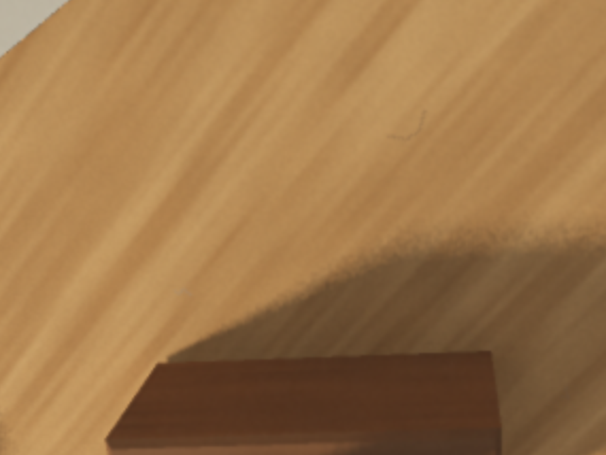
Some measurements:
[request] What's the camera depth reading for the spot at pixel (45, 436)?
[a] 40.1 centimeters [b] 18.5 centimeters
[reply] b
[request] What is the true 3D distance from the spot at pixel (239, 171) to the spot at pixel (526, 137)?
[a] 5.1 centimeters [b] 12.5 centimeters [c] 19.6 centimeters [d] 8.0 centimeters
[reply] a
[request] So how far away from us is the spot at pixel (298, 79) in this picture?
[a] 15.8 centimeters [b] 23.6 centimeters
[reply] a
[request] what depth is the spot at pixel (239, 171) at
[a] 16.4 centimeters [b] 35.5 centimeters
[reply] a
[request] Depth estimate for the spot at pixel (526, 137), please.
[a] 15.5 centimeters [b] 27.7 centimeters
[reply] a
